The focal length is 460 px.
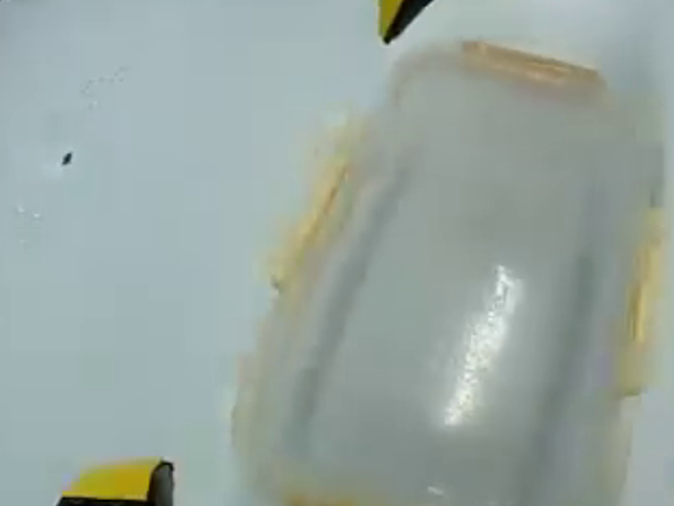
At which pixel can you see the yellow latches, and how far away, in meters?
(640,303), 0.181 meters

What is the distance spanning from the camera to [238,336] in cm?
22.1

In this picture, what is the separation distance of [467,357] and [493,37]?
0.707ft

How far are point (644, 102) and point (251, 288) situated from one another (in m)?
0.26

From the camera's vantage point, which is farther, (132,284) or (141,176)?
(141,176)

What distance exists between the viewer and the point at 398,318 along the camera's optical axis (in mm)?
206

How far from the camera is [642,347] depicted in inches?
6.79

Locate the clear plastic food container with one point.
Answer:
(461, 325)

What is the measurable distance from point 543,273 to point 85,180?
31.0 centimetres

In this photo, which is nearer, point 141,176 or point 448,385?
point 448,385

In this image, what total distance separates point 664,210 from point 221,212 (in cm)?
24.5

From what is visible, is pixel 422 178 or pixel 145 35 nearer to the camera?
pixel 422 178

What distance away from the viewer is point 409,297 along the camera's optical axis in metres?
0.21

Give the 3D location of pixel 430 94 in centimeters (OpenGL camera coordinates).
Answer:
(5.3, 9.6, -26.0)

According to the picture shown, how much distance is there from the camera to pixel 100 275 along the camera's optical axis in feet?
0.85

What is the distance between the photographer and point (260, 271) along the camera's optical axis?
0.766 feet

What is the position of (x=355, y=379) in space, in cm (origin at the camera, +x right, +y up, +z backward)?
(0.7, -5.6, -19.9)

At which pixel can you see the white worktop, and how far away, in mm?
(72, 271), 267 mm

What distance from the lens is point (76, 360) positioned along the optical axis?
0.24 metres

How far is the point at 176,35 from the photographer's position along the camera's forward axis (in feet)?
1.16
